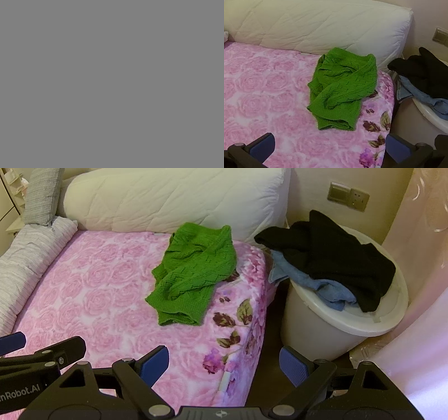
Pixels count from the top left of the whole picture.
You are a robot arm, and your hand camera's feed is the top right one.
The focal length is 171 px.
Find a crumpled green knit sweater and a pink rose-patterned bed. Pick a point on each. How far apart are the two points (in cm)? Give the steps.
Crumpled green knit sweater: pixel (342, 89), depth ≈ 60.0 cm
Pink rose-patterned bed: pixel (242, 96), depth ≈ 62.5 cm
Offset in the image plane ≈ 39.9 cm
Depth offset = 62.5 − 60.0 = 2.5 cm
Distance = √(offset in the image plane² + depth offset²) = √(39.9² + 2.5²) = 40.0 cm
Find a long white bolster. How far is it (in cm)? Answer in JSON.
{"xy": [310, 20], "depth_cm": 71.9}
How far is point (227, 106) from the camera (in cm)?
59.1
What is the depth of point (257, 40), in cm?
83.6
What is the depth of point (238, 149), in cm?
8.6
